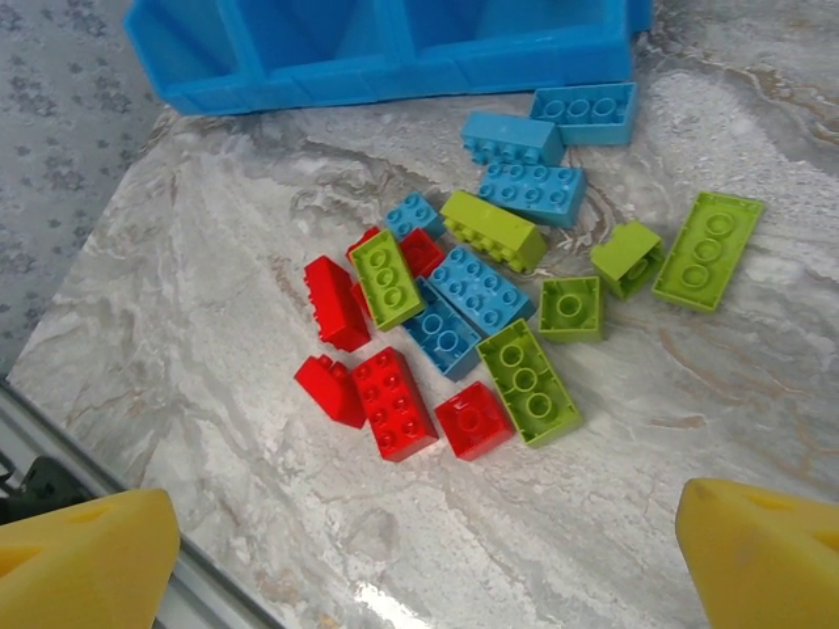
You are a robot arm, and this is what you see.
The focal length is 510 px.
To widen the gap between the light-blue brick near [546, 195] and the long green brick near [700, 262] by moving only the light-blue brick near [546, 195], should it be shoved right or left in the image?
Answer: left
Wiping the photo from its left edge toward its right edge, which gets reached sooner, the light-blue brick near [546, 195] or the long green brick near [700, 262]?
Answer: the light-blue brick
